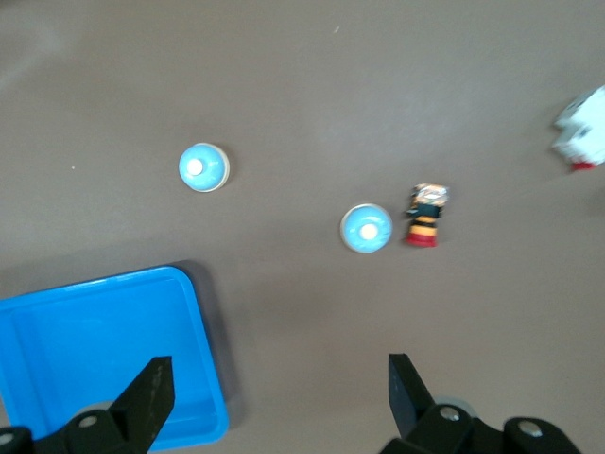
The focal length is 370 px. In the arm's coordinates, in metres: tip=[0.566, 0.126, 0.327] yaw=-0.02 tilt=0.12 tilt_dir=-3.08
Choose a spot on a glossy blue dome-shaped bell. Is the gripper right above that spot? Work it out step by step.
Glossy blue dome-shaped bell: at (204, 163)
Going straight down, the gripper lands at: (323, 242)
Offset right in the image ~ -0.144 m
Offset up in the image ~ 0.105 m
Image right, in the arm's axes = (cos(yaw), sin(yaw)) = (cos(-0.02), sin(-0.02)) = (1.000, -0.020)
Image up, in the arm's axes = (-sin(yaw), cos(yaw)) = (0.020, 1.000)
Move = offset right * image right + offset up * image up = -0.144 * (1.000, -0.020) + 0.105 * (0.020, 1.000) = (-0.142, 0.108) m
New position = tip + move = (0.566, 0.126) + (-0.142, 0.108) = (0.424, 0.234) m
Length of the move = sqrt((-0.142)**2 + 0.108**2) = 0.178 m
Lined up (within 0.02 m)? 0.178 >= 0.02, so no
